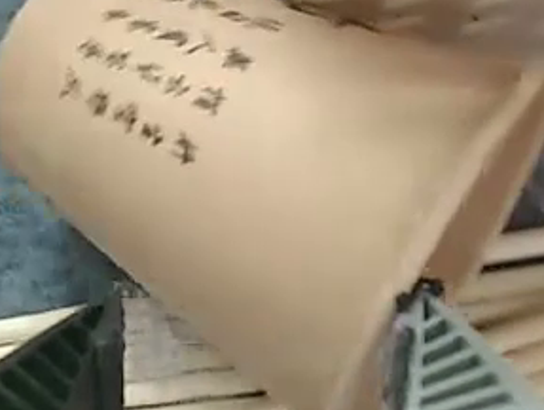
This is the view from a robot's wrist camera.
The camera is separated from the surface at <435, 395> by 103 mm.
Measured from the camera, the surface at <524, 59> is 195 mm away.
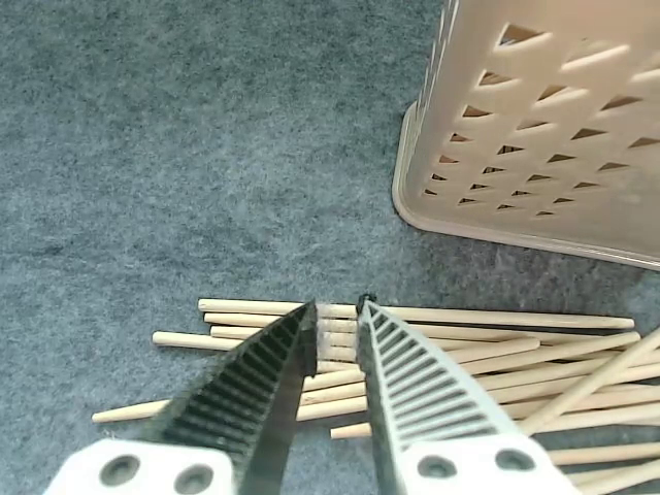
The camera is separated from the basket seen at <536, 135> by 137 mm.
Measured from the camera, the surface at <578, 269> is 217 mm away.
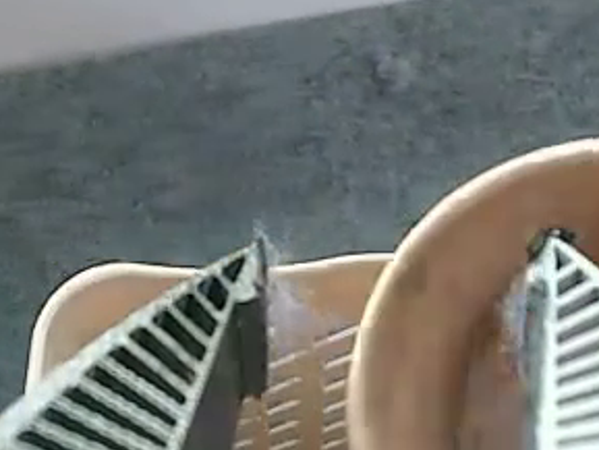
The camera is separated from the surface at <7, 175> by 398 mm.
Measured from the camera, the surface at <457, 175> is 395 mm away.
